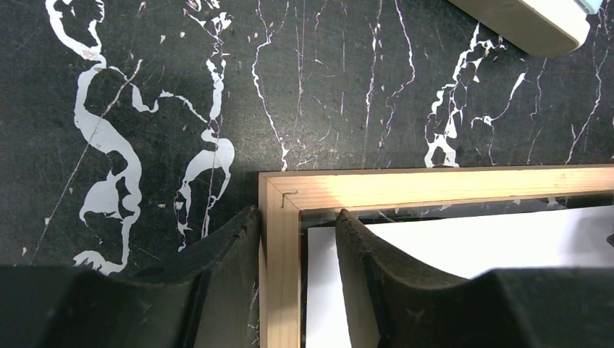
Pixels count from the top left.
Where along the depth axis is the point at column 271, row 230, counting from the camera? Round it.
14 cm

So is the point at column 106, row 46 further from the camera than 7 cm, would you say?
Yes

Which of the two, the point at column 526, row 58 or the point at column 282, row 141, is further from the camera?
The point at column 526, row 58

